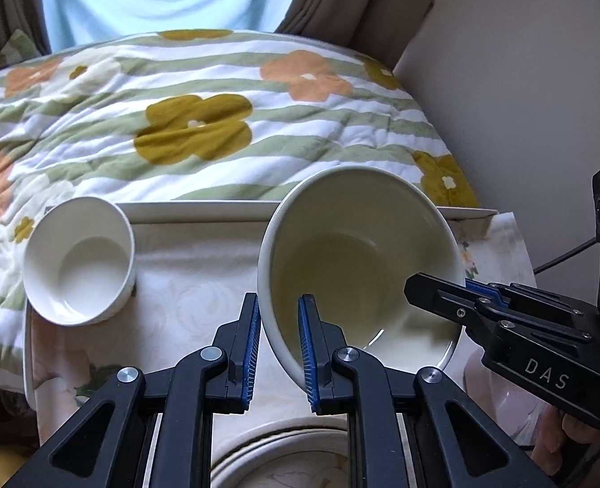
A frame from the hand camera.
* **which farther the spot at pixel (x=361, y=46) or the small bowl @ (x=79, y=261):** the spot at pixel (x=361, y=46)
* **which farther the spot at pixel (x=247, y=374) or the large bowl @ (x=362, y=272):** the large bowl @ (x=362, y=272)
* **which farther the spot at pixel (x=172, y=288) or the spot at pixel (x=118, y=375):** the spot at pixel (x=172, y=288)
